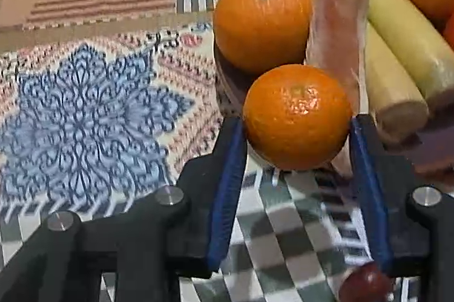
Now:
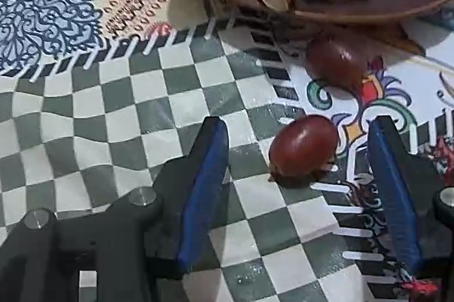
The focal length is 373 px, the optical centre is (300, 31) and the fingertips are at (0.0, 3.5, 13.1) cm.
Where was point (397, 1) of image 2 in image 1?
[446, 143]
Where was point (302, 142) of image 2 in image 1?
[368, 284]
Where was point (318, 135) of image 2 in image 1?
[381, 278]
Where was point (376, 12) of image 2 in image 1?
[430, 162]
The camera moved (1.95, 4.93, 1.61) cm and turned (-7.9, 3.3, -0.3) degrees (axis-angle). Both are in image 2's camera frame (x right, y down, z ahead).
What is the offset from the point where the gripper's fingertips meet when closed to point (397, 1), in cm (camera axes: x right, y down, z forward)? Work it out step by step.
Same point in image 1: (446, 143)
Lens distortion: too large to triangulate
Depth by eye ~ 17.9 cm
Right of the camera ~ 4.8 cm
Down from the camera ~ -1.5 cm
From the fingertips = (right, down, depth) - fingertips = (4.8, -1.5, 17.9) - (0.0, 3.5, 13.1) = (4.8, -5.0, 4.8) cm
Between the fingers? no
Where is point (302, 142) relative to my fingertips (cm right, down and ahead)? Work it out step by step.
Same point in image 1: (368, 284)
Lens distortion: too large to triangulate
Depth by eye ~ 12.6 cm
Right of the camera = (x - centre x) * depth / focal length = (302 - 300) * 12.6 / 373 = 0.1 cm
Down from the camera = (y - centre y) * depth / focal length = (142 - 31) * 12.6 / 373 = 3.7 cm
From the fingertips = (right, down, depth) - fingertips = (0.1, 3.7, 12.6) - (0.0, 3.5, 13.1) = (0.1, 0.2, -0.5) cm
Between the fingers? yes
